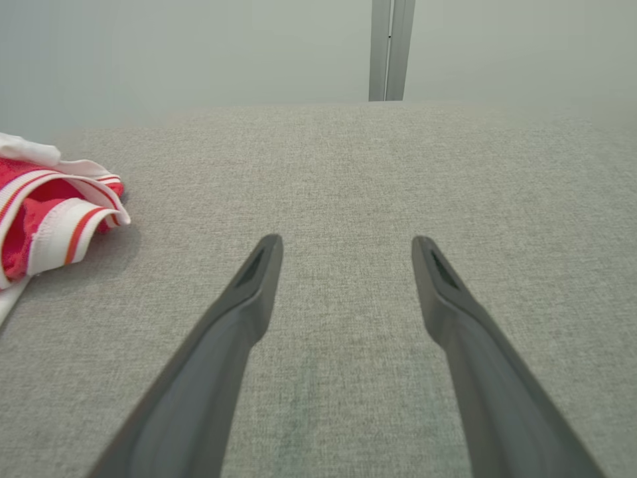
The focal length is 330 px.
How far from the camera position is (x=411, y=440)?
122 millimetres

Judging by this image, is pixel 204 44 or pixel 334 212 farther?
pixel 204 44

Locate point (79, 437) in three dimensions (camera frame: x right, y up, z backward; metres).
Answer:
(-0.095, -0.079, -0.131)

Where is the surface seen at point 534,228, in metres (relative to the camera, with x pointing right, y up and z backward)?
(0.131, 0.007, -0.186)

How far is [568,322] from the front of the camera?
0.146 meters

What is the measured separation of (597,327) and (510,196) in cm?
9.6

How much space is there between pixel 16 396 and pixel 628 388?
10.38 inches

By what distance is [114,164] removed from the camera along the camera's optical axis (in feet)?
0.901

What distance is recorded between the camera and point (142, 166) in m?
0.266

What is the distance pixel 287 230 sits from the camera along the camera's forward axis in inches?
7.81

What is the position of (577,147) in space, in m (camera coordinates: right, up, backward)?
(0.214, 0.075, -0.248)

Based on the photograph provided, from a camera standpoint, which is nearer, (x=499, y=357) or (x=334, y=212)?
(x=499, y=357)

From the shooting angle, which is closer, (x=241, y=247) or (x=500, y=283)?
(x=500, y=283)

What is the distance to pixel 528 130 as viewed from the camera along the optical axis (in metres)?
0.276

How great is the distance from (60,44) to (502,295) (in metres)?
0.813

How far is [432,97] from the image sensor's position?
64.3 centimetres

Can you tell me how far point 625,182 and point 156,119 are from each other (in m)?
0.421

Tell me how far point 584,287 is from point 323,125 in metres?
0.235

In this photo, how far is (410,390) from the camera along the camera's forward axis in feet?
0.436

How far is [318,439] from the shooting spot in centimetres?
12.5

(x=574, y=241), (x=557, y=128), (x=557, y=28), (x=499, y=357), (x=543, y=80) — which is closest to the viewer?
(x=499, y=357)

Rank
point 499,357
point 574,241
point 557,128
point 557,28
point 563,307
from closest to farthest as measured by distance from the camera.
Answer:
point 499,357 → point 563,307 → point 574,241 → point 557,128 → point 557,28

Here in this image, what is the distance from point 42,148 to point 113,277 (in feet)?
0.279
